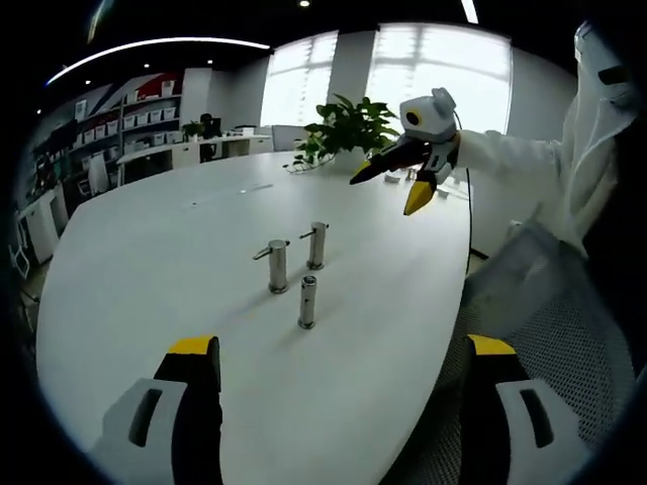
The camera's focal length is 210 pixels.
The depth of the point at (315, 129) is 81.3 centimeters.
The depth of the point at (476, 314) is 25.5 centimeters.
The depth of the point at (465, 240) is 48.1 centimeters.
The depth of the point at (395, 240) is 41.7 centimeters.
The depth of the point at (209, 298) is 22.3 centimeters.
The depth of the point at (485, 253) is 204.3 centimeters.
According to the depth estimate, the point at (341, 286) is 28.2 centimeters from the camera.
